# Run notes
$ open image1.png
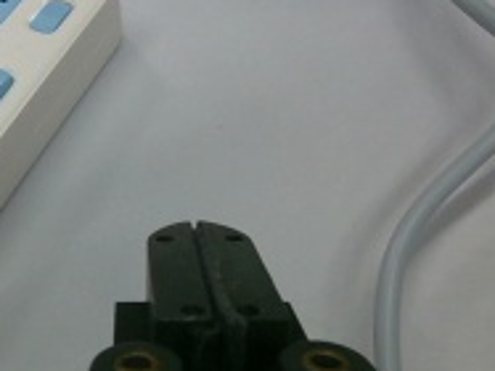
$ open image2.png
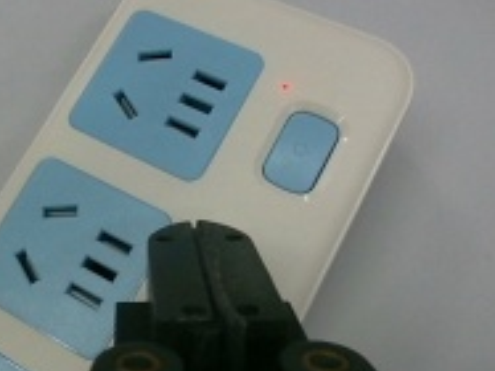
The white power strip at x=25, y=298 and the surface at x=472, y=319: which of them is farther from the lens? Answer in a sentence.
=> Between the white power strip at x=25, y=298 and the surface at x=472, y=319, the more distant from the lens is the surface at x=472, y=319.
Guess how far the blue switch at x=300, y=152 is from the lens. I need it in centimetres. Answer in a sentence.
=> The z-distance from the camera to the blue switch at x=300, y=152 is 12.5 cm.
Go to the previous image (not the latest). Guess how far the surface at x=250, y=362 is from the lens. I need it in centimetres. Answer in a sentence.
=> The camera sees the surface at x=250, y=362 at a depth of 8.0 cm.
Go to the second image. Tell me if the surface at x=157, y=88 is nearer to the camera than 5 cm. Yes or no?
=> no
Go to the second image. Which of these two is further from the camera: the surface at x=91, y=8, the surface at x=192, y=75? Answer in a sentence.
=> In terms of distance to the camera, between the surface at x=91, y=8 and the surface at x=192, y=75 the larger belongs to the surface at x=91, y=8.
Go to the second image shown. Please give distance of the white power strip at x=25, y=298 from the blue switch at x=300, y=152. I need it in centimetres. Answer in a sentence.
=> From the white power strip at x=25, y=298 to the blue switch at x=300, y=152 it is 6.5 cm.
